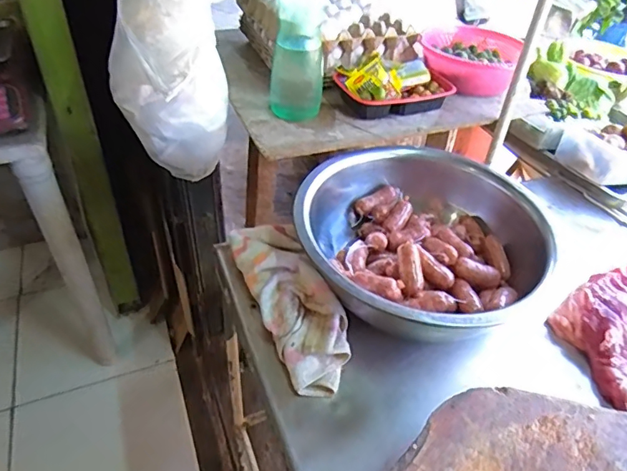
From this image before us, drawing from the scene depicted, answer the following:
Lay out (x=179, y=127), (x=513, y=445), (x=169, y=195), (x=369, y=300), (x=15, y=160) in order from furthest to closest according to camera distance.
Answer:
(x=169, y=195), (x=15, y=160), (x=179, y=127), (x=369, y=300), (x=513, y=445)

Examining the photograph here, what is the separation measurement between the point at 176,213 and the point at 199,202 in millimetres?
59

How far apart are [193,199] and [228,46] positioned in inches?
13.50

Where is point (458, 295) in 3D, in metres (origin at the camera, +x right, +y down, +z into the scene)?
(0.207, 0.085, 0.685)

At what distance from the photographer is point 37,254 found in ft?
5.182

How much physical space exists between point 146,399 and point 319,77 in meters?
0.927

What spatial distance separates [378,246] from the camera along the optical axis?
739 millimetres

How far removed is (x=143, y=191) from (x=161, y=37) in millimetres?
659

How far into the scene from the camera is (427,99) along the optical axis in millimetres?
860

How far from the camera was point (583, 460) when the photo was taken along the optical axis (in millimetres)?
465

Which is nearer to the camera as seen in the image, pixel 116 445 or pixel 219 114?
pixel 219 114

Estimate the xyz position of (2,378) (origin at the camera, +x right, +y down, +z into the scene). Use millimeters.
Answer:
(-792, 364, 1307)

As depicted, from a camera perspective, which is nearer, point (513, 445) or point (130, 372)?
point (513, 445)

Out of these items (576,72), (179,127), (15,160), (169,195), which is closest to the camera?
(179,127)

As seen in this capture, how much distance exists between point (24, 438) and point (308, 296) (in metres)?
0.943

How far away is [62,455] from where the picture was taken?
1.181 metres

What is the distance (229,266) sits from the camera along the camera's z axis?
74.7 cm

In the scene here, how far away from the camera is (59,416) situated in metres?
1.243

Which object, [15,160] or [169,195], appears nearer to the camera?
[15,160]

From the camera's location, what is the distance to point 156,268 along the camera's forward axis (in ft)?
4.788

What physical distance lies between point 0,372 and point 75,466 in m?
0.352

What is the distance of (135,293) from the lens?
4.808ft

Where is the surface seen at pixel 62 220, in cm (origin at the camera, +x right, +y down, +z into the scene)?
(-54.0, -3.4, 107.9)
